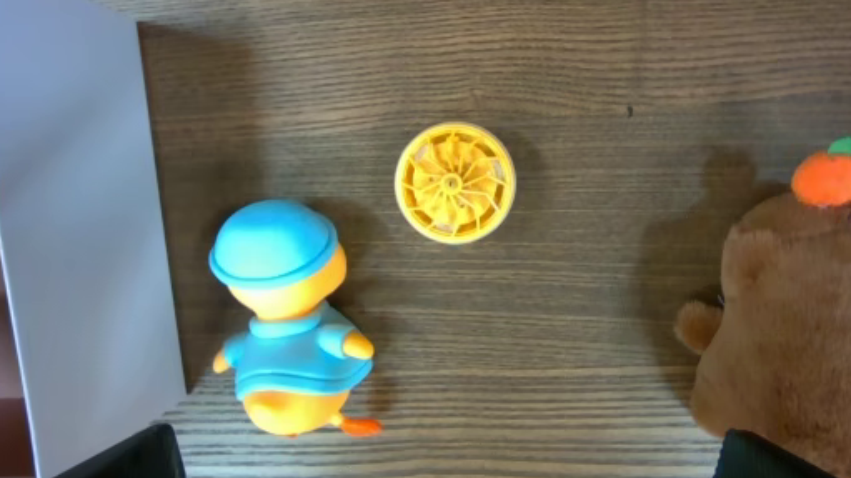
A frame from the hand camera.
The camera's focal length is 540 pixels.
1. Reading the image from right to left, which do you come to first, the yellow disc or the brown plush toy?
the brown plush toy
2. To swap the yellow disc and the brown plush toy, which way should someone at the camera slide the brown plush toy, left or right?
left
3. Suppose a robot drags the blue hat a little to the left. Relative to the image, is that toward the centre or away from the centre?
away from the centre
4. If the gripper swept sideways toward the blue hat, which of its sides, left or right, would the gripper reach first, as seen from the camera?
right
